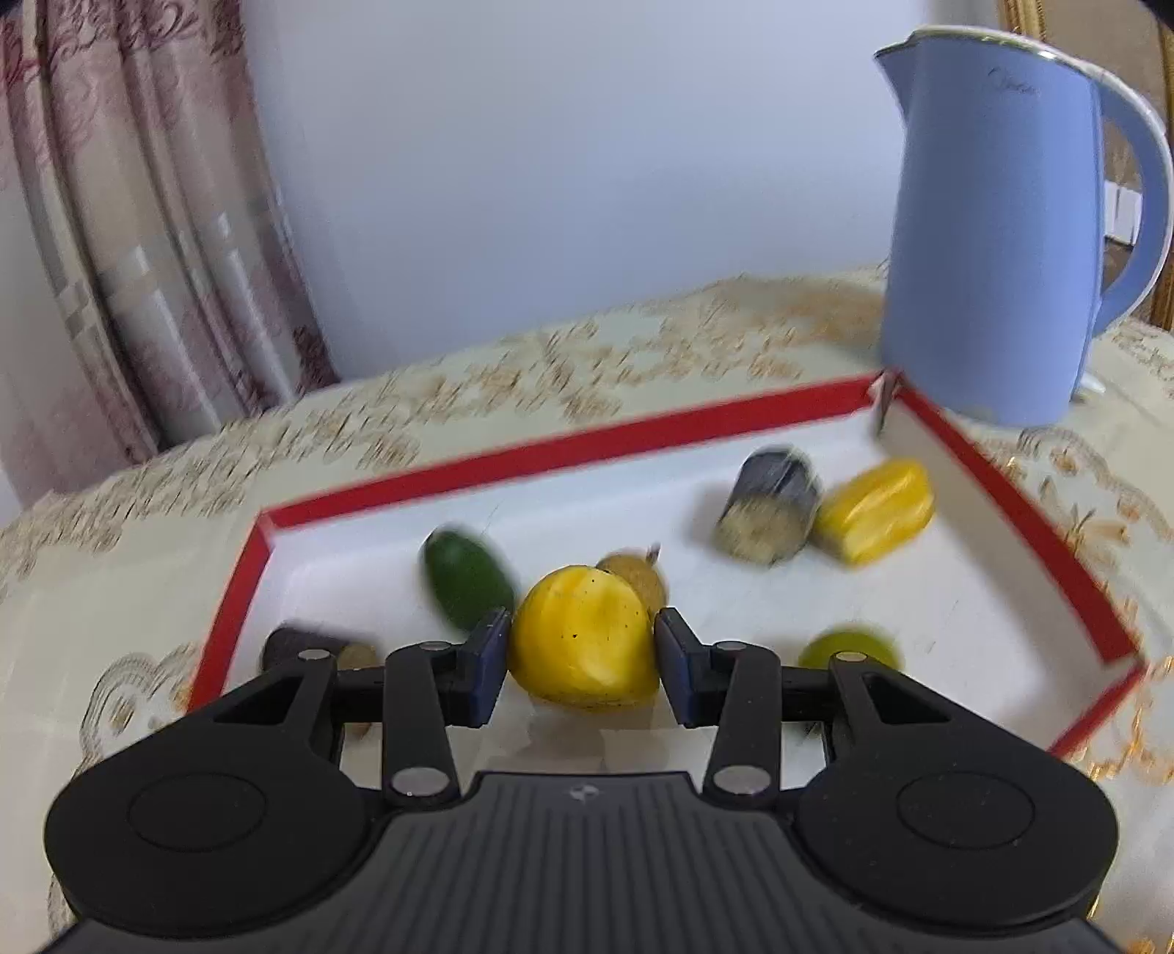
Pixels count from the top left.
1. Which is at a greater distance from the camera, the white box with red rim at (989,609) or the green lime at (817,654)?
the white box with red rim
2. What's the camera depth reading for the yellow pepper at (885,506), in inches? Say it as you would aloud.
seven inches
